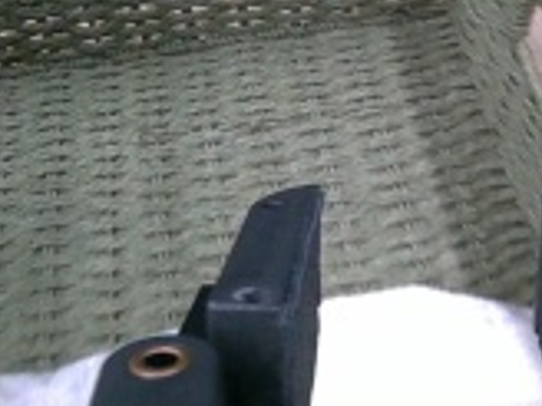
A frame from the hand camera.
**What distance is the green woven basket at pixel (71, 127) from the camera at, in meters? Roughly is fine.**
0.36 meters.

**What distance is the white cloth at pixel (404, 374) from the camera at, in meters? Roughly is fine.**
0.26 meters.

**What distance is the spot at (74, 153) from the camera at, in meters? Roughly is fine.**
0.35 meters.

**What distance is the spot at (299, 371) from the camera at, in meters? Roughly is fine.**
0.08 meters.

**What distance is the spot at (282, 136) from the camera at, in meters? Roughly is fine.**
0.35 meters.

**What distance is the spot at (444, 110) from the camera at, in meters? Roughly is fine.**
0.36 meters.

